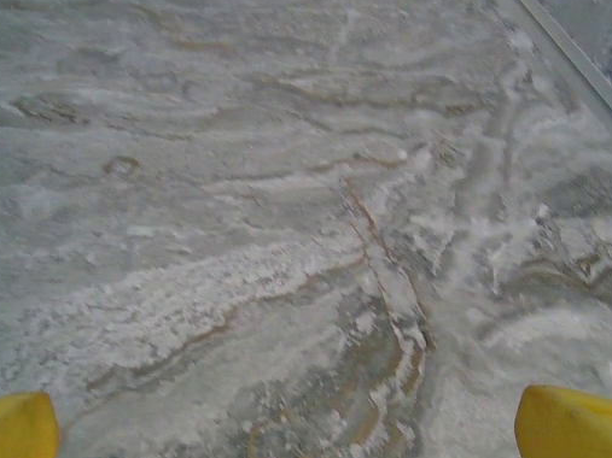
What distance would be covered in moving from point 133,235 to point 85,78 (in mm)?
101

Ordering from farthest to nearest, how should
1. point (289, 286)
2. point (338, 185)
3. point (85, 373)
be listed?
point (338, 185) → point (289, 286) → point (85, 373)

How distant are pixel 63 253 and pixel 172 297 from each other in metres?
0.046

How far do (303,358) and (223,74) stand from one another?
0.500 feet

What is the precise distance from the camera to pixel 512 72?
260 millimetres

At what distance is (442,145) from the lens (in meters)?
0.222

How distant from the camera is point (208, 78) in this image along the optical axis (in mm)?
236

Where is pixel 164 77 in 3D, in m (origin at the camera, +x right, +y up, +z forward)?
(-0.071, 0.076, 0.233)

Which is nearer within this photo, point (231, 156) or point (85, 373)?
point (85, 373)

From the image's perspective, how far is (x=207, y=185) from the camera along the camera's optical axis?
0.644 feet

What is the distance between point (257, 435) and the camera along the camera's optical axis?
142 millimetres

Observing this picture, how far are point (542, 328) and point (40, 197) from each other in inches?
7.83

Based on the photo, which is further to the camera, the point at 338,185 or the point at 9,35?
the point at 9,35

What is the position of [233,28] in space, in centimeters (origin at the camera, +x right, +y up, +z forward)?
(-4.1, 11.2, 26.3)

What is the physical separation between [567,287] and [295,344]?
108 millimetres

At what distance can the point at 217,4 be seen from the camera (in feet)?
0.902

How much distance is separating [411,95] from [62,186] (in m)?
0.170

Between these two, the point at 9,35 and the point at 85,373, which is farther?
the point at 9,35

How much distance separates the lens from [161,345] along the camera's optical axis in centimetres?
15.5

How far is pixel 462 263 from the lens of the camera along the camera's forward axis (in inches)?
7.31

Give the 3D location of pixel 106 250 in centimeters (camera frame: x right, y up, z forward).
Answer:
(-7.5, -0.8, 17.4)

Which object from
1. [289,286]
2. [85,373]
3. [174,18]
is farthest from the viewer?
[174,18]

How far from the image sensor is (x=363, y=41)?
26.5 cm
